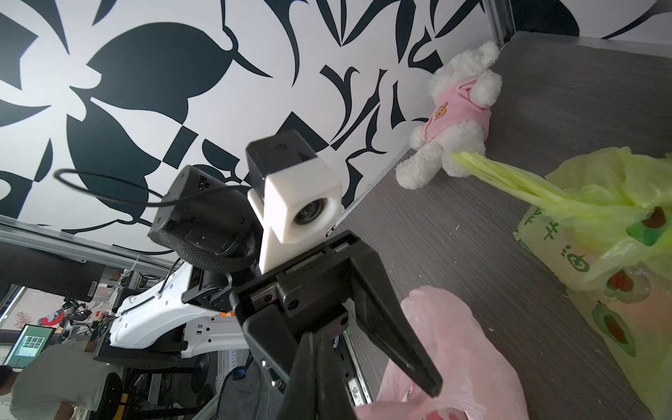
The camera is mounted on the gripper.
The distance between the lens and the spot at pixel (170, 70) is 43.3 centimetres.
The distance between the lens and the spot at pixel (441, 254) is 47.7 centimetres.
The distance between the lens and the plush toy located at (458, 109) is 46.1 centimetres.
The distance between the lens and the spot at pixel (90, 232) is 56.4 centimetres.
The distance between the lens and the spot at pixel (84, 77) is 40.2 centimetres.
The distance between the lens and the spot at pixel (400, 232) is 56.2 centimetres.
